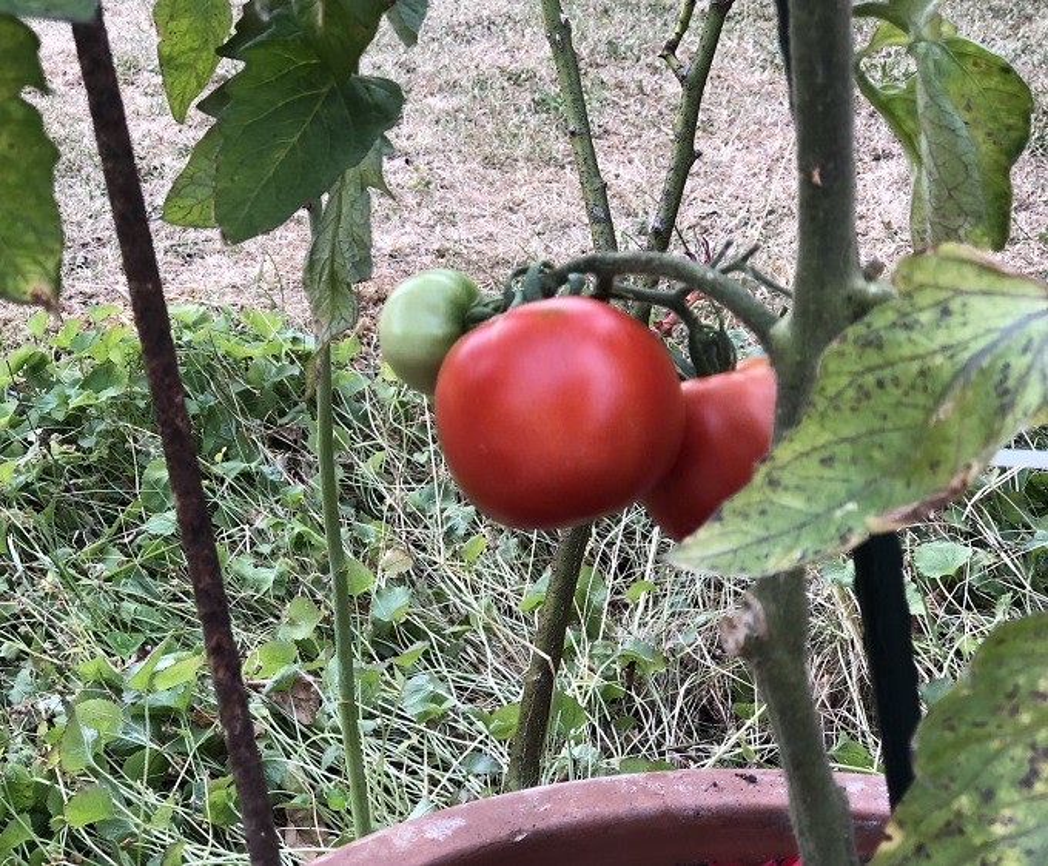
Input: gripper aperture needed for the green stem at (341, 590)? (Unit: mm)
Output: 6 mm.
Input: Planning a pinch grasp: is the ripe red tomato at (558, 412) narrower than the 200 mm finger gap? Write 1 for yes and 0 for no.
Output: 1
Input: How wide is the tomato leaf at (951, 124) where the fingers would close on it? (Unit: mm)
Output: 41 mm.
Input: How long is the unripe green tomato at (424, 324) at its longest point? (Unit: mm)
Output: 38 mm.
